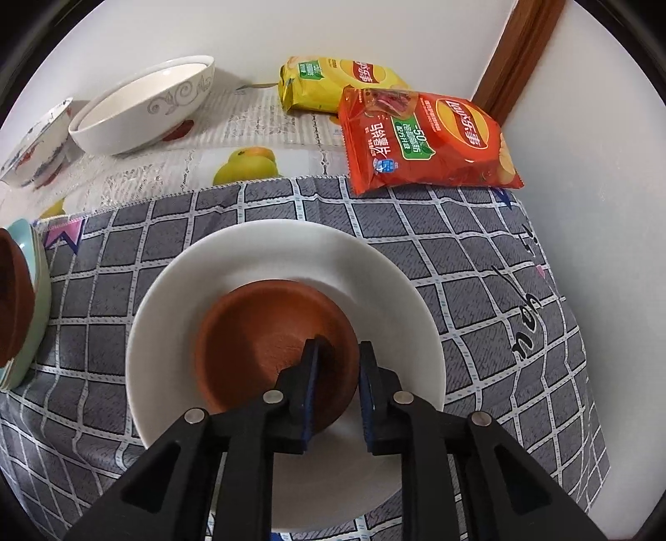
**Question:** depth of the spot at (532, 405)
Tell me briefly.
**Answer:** The spot at (532, 405) is at a depth of 5.5 in.

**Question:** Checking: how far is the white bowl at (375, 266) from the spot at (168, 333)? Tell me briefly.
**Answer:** The 3D distance between the white bowl at (375, 266) and the spot at (168, 333) comes to 3.6 in.

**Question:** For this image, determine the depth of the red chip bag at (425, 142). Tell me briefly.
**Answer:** Measured from the camera, the red chip bag at (425, 142) is 6.9 in away.

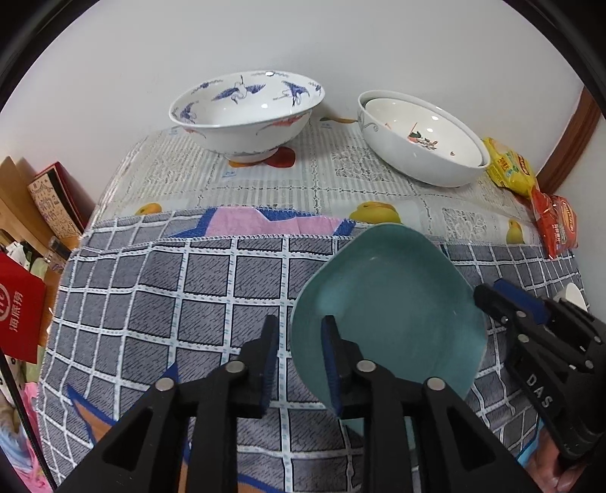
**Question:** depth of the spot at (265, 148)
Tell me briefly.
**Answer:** The spot at (265, 148) is at a depth of 8.7 in.

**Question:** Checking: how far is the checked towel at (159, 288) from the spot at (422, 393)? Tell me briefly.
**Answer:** The 3D distance between the checked towel at (159, 288) and the spot at (422, 393) comes to 7.5 in.

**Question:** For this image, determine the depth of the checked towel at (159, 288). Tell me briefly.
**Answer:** Measured from the camera, the checked towel at (159, 288) is 6.6 in away.

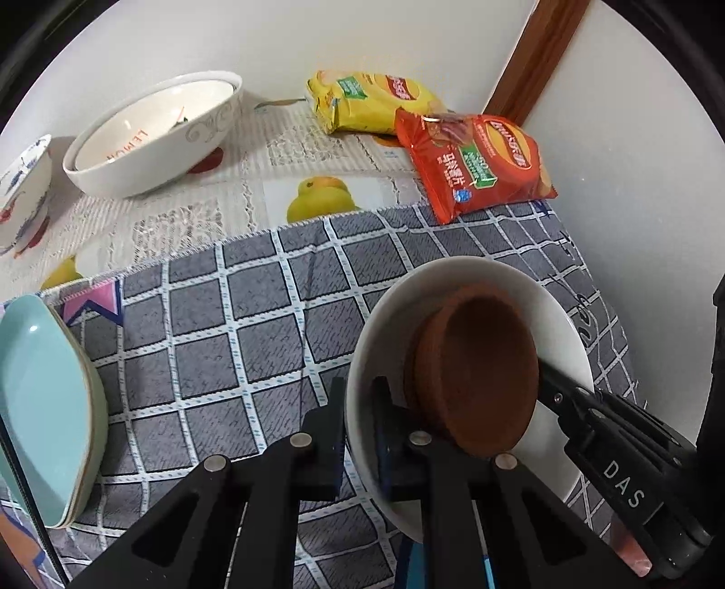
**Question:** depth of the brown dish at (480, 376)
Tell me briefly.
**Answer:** The brown dish at (480, 376) is at a depth of 4.6 in.

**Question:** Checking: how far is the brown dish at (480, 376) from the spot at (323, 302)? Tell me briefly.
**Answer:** The 3D distance between the brown dish at (480, 376) and the spot at (323, 302) comes to 4.0 in.

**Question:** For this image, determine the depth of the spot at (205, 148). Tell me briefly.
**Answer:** Measured from the camera, the spot at (205, 148) is 6.9 in away.

